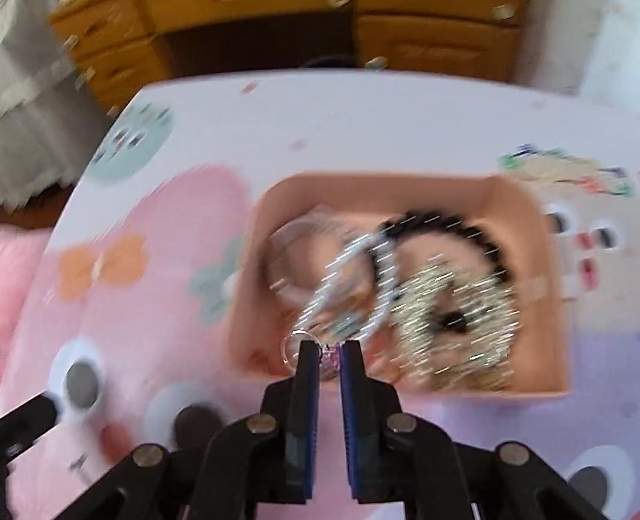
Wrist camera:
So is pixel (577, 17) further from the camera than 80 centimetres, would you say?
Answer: no
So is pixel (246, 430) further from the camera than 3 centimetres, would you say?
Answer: yes
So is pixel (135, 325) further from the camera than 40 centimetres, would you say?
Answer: no
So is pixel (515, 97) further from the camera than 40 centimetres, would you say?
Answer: no
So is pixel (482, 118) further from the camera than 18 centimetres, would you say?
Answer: yes
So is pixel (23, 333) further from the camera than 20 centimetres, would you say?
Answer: yes
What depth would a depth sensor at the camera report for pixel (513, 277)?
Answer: 21.6 centimetres
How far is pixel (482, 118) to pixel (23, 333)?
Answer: 47.0 centimetres
